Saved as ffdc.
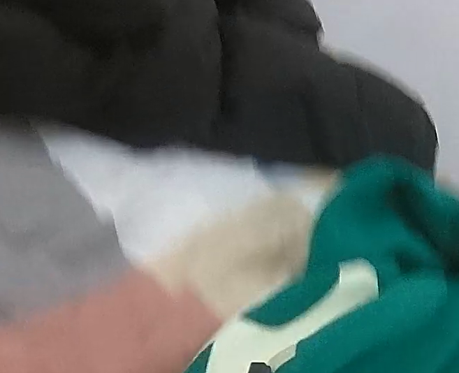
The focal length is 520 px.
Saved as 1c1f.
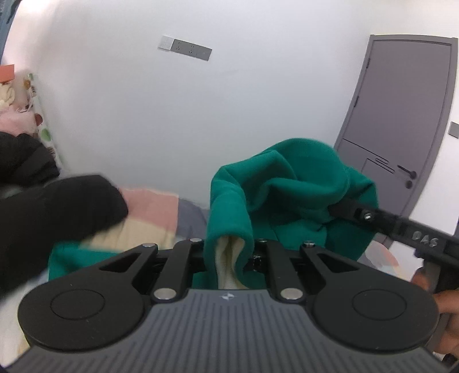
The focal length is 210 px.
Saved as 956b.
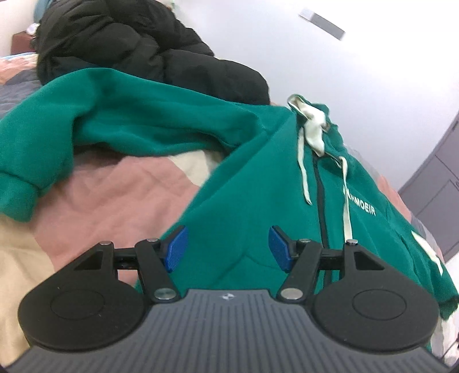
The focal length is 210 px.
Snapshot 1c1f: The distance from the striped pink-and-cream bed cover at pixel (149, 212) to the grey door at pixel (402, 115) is 72 inches.
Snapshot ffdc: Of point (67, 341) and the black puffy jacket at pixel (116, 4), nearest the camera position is point (67, 341).
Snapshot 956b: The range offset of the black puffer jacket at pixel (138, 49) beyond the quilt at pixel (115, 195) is 5 inches.
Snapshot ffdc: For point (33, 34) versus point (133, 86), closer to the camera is point (33, 34).
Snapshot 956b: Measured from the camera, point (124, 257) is 4 inches away.
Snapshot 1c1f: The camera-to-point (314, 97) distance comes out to 65 inches.
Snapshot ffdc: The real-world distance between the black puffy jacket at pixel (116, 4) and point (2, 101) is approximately 4 inches.
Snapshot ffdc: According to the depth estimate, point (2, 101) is 12 inches from the camera.
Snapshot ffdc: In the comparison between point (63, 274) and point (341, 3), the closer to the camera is point (63, 274).
